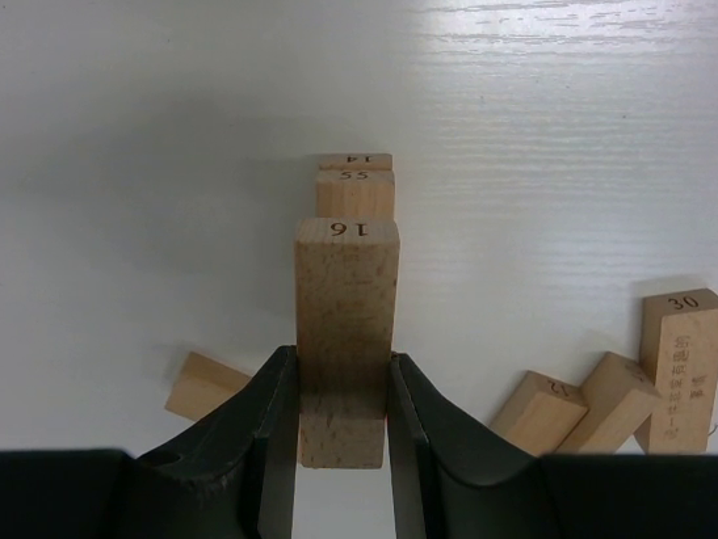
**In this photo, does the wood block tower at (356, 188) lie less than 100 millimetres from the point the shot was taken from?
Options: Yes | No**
No

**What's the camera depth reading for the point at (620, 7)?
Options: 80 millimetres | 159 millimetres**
159 millimetres

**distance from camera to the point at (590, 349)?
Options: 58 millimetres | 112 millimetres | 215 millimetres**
215 millimetres

